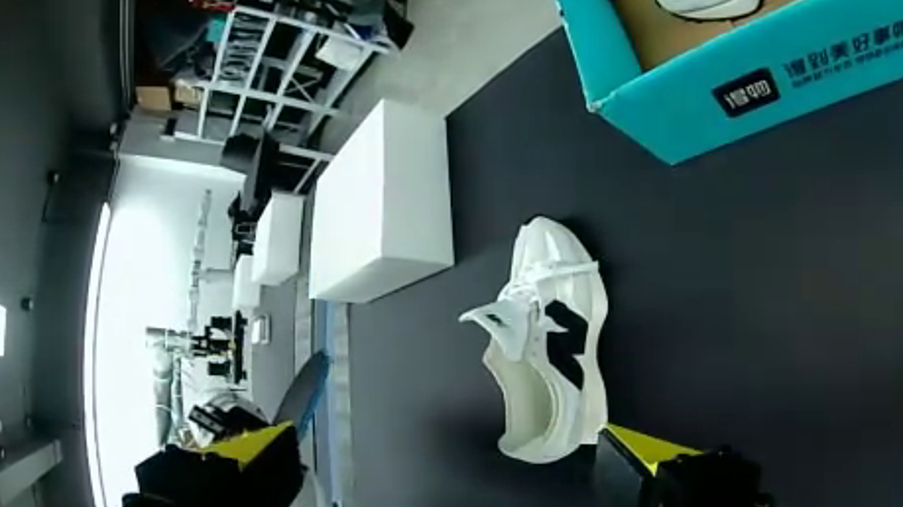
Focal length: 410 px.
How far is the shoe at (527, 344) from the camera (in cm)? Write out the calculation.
Actual size ~ 14.1 cm
Endpoints: (484, 358), (603, 321)
Size in pixels = sqrt((603 - 484)**2 + (358 - 321)**2) = 125 px
Depth = focal length * actual size / size in pixels = 410 * 14.1 / 125 = 46.2 cm
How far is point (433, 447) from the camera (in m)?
0.707
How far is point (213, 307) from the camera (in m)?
3.698
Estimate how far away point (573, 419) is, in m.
0.406
